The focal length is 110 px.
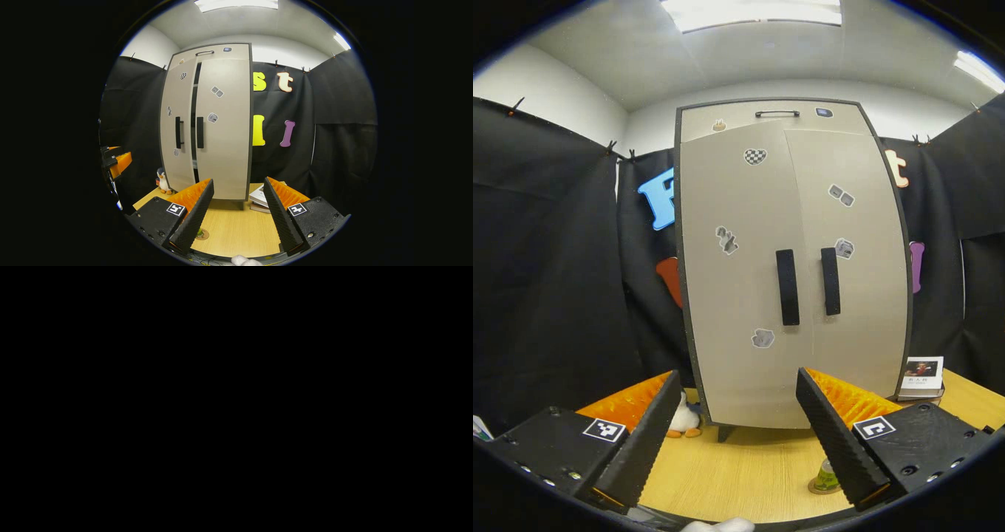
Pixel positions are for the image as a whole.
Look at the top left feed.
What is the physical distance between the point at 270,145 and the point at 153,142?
130.7 centimetres

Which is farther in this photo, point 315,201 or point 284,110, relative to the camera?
point 284,110

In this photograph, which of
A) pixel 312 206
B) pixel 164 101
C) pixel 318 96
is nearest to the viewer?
pixel 312 206

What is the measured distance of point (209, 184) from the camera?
0.133 metres

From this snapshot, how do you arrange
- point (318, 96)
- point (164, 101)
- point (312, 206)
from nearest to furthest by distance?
point (312, 206) < point (164, 101) < point (318, 96)

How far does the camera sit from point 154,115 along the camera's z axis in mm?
1010

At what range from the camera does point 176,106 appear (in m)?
0.460

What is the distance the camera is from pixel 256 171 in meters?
1.077

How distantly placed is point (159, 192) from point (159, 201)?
1.032 m

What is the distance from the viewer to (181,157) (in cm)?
49.0

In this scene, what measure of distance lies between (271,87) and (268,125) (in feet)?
1.524

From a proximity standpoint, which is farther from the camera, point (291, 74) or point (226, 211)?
point (291, 74)

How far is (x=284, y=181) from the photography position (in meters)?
1.069

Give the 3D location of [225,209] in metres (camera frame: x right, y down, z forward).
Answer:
(-0.069, 0.492, 0.583)

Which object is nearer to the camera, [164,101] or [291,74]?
[164,101]

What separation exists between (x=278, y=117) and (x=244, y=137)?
673 mm

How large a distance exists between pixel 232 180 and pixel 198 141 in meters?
0.264

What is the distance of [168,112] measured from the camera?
0.485 metres

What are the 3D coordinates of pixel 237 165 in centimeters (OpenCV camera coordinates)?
(0.1, 12.4, 50.9)

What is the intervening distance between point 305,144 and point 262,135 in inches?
19.22

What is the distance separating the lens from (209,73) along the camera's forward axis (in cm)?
42.4

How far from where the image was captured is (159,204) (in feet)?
0.204

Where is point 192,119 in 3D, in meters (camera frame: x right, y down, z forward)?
(-0.194, -0.113, 0.454)
